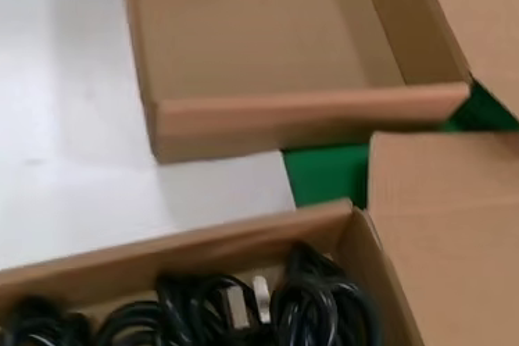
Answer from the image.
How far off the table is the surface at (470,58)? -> approximately 47mm
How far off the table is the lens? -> approximately 288mm
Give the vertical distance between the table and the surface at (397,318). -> approximately 48mm
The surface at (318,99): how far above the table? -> approximately 54mm
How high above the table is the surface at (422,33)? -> approximately 28mm
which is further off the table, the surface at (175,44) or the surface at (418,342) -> the surface at (418,342)
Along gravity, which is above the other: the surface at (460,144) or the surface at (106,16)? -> the surface at (460,144)
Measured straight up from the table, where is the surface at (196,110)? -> approximately 59mm
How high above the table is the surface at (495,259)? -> approximately 35mm
